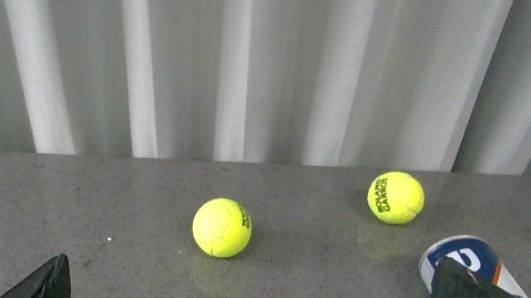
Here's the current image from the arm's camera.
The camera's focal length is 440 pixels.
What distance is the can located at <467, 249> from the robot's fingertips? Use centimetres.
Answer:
35.2
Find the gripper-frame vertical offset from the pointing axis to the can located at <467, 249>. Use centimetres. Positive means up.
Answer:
-17.1
